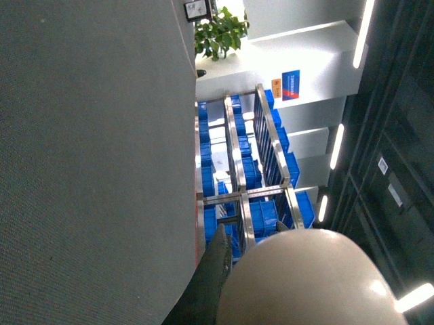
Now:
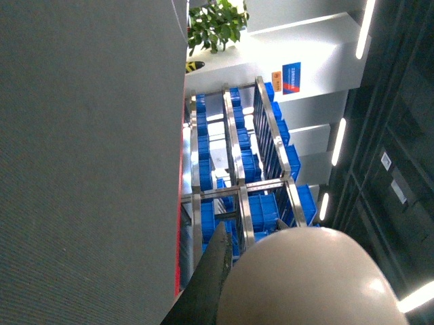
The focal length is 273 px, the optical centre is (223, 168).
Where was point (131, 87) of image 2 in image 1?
[162, 147]
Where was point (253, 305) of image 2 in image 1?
on the gripper
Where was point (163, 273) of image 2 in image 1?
hidden
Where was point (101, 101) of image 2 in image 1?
[148, 173]
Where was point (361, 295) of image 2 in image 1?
on the gripper
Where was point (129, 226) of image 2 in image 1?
[168, 264]
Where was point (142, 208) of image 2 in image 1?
[174, 246]
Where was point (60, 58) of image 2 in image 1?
[128, 155]
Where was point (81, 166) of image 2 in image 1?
[142, 231]
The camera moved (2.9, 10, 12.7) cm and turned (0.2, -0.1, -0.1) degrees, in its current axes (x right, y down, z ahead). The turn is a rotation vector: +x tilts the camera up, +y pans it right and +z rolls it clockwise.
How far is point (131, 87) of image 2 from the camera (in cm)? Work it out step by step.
In image 1: (162, 147)
Lens distortion: small
Corrected for the turn = (162, 147) rotated by (-0.2, 0.1, 0.1) degrees = (163, 148)
Parallax in y = 148 − 87 = 61 px
Pixels from centre = 148 − 168 = -20 px
Depth = (focal length × move down − pixels from centre × move ahead) ÷ parallax = (273 × 10 − (-20) × 12.7) ÷ 61 = (2730 − (-254)) ÷ 61 = 2984 ÷ 61 = 48.9 cm
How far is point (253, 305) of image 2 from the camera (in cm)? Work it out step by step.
In image 1: it moves with the camera, so can't triangulate
Depth ≈ 6.6 cm
